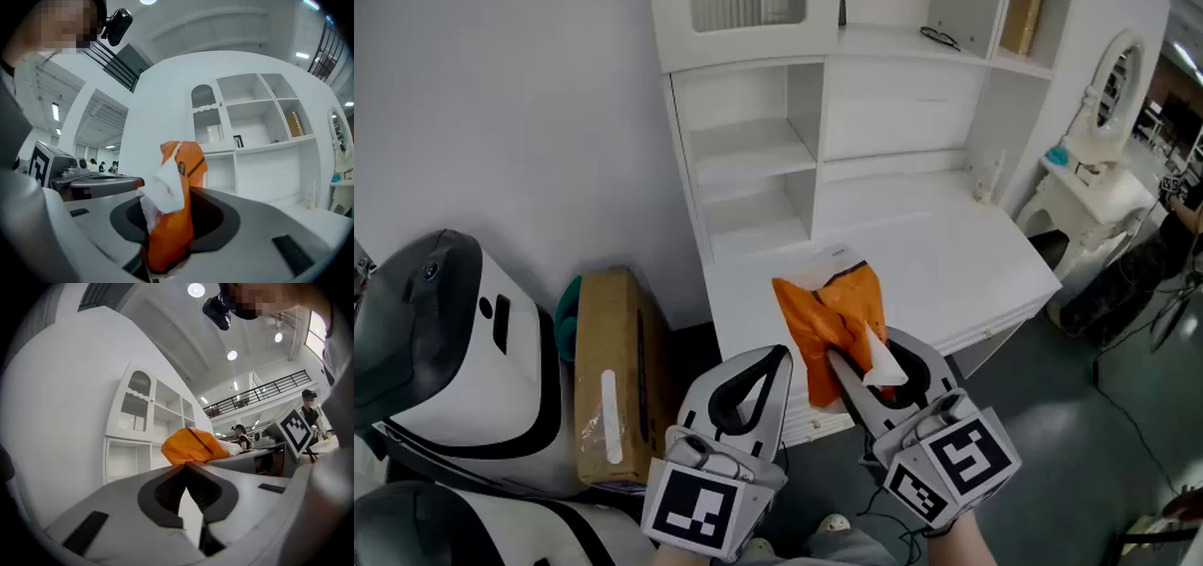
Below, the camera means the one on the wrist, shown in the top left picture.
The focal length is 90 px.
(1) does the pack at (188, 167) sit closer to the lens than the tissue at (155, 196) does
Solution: no
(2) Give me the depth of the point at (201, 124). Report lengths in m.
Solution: 0.58
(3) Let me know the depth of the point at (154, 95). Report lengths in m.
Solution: 1.36
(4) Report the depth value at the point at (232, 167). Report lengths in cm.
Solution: 49
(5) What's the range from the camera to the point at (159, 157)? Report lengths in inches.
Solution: 37
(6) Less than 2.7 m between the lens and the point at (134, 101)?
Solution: yes
